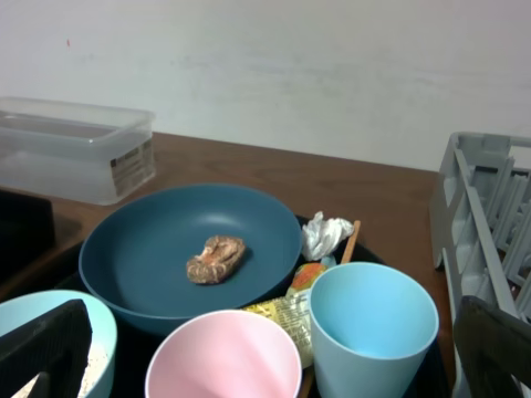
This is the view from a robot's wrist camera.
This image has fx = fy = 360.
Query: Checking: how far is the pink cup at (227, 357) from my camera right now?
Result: about 21.4 cm
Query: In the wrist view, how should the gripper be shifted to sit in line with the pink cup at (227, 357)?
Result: left by 2.7 cm / down by 10.5 cm
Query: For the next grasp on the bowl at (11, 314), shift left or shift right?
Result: left
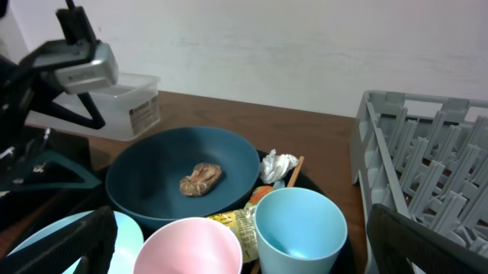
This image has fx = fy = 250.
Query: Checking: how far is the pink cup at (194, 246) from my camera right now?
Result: about 21.2 cm
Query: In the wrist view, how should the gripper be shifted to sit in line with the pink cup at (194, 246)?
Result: left by 4.1 cm / down by 10.3 cm
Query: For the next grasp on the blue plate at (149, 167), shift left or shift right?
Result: left
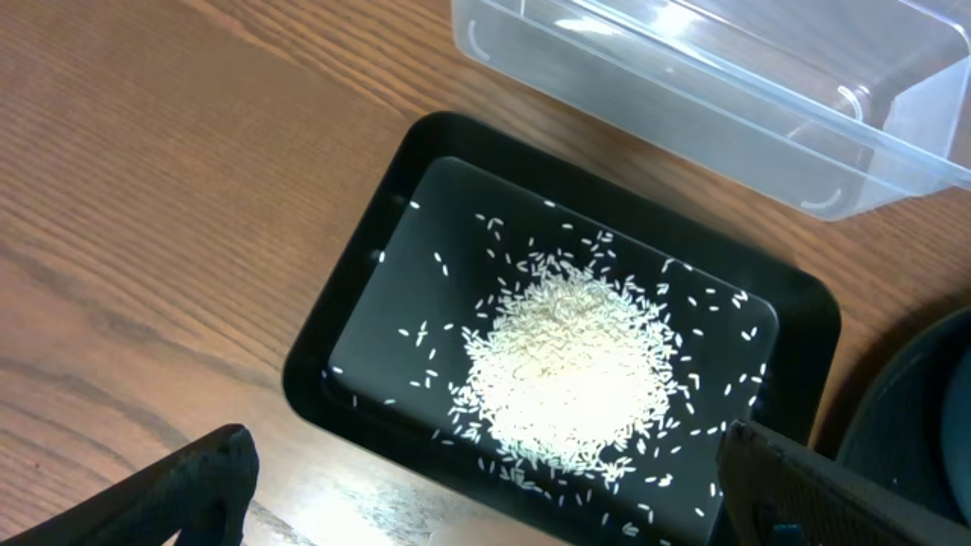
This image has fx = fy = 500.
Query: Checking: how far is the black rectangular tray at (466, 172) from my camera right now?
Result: about 31.6 cm
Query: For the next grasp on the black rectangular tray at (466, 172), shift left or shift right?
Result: left
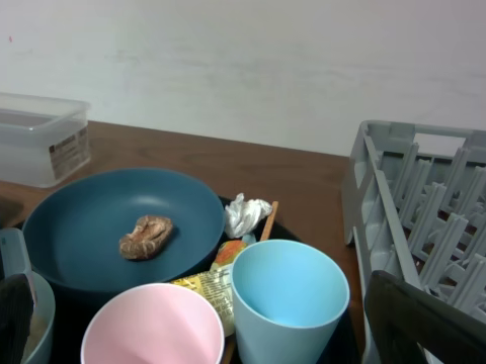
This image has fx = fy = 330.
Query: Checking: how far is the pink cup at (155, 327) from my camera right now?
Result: about 21.4 cm
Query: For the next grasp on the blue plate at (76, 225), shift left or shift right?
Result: left
